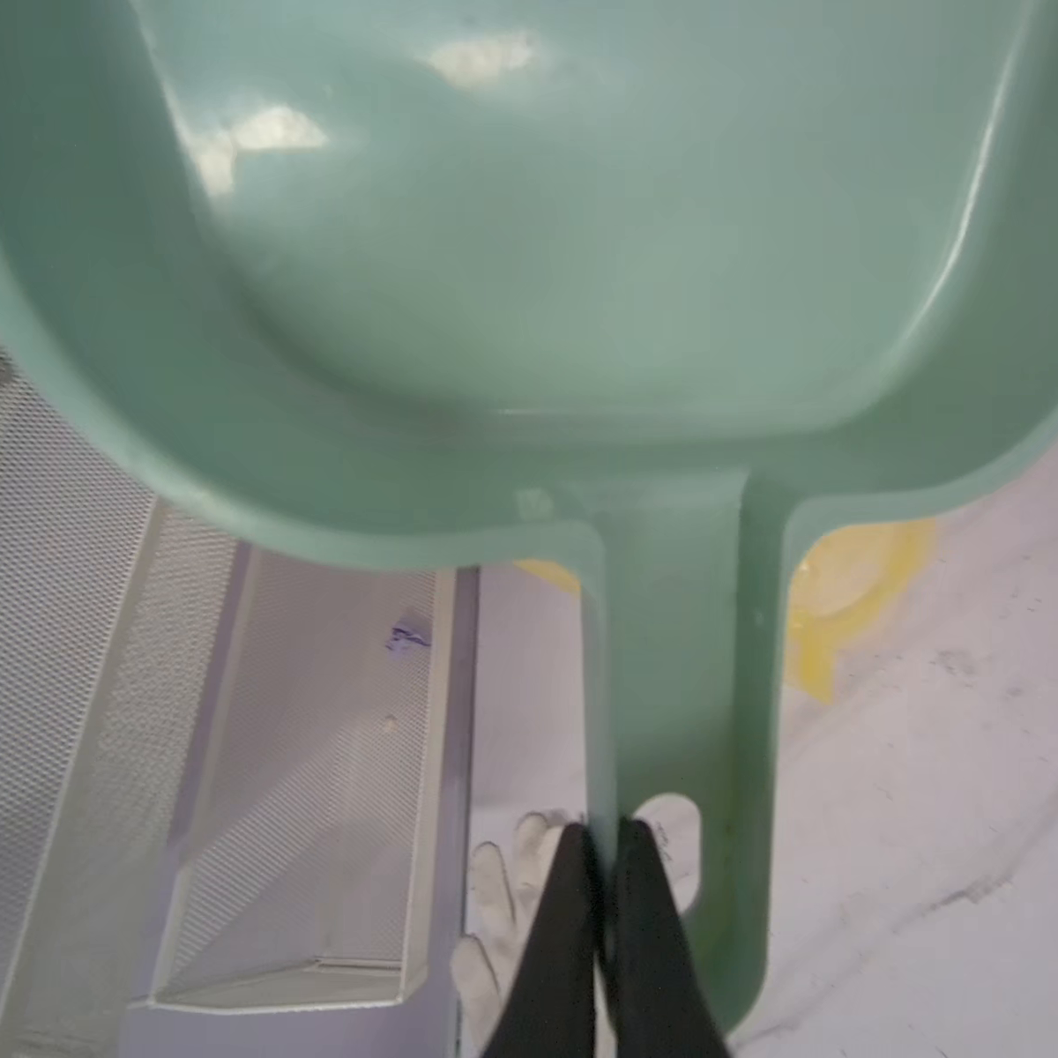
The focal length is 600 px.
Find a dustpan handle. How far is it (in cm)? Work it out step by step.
Position in the image: (687, 600)
Edges: (587, 753), (774, 761)
Size in the image = sqrt((774 - 587)^2 + (761 - 753)^2) = 187 px
Actual size: about 2.8 cm
Distance from the camera = focal length * actual size / size in the image = 600 * 2.8 / 187 = 9.0 cm
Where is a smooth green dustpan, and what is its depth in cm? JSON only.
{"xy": [634, 292], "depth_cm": 10.3}
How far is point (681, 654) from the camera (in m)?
0.087
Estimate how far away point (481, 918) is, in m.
0.491
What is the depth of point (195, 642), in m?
0.271
